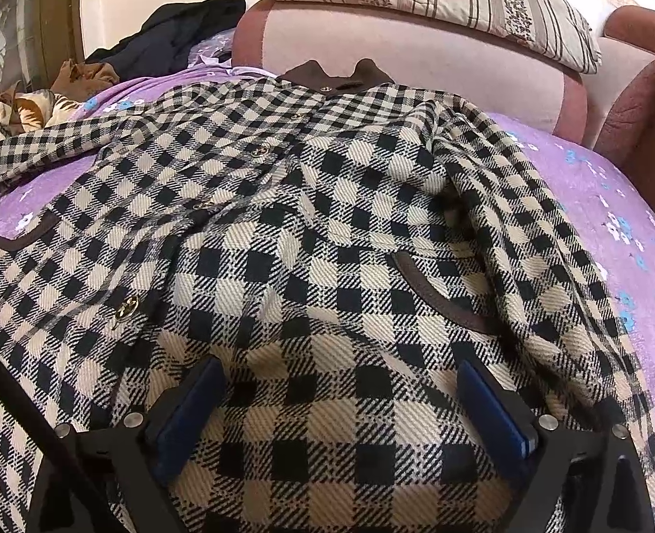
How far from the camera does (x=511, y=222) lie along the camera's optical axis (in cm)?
16.5

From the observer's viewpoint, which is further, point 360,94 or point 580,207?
point 360,94

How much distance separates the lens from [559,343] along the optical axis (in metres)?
0.101

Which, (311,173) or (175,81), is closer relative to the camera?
(311,173)

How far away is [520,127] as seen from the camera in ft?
1.319

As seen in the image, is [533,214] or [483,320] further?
[533,214]

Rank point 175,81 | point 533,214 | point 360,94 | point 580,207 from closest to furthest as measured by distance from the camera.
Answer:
1. point 533,214
2. point 580,207
3. point 360,94
4. point 175,81

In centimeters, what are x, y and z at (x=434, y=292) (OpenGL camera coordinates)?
(5.7, -1.4, -15.0)

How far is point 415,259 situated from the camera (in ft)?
0.556

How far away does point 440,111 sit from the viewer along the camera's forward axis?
0.908 feet

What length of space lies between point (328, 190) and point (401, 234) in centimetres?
5.4

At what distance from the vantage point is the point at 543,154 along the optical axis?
32.5 centimetres

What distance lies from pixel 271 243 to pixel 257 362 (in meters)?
0.055

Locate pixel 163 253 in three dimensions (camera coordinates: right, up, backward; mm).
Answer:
(-85, 7, -136)

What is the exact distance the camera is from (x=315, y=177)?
175 mm

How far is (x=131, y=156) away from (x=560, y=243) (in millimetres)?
353

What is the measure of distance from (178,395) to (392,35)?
63.8 centimetres

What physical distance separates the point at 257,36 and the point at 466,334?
677mm

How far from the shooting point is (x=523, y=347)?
10.6cm

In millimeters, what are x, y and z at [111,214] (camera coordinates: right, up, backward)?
(-148, 36, -159)

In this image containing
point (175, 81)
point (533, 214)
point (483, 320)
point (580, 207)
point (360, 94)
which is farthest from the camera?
point (175, 81)

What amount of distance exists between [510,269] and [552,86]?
635 mm

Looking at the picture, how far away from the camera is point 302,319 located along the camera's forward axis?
0.404 feet
